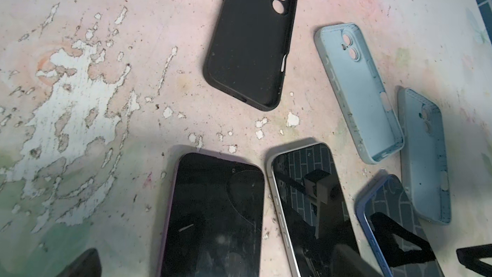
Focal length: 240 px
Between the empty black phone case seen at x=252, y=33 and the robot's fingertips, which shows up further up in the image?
The empty black phone case seen at x=252, y=33 is further up in the image.

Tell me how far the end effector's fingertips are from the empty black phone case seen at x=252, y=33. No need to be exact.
My estimate: 19 cm.

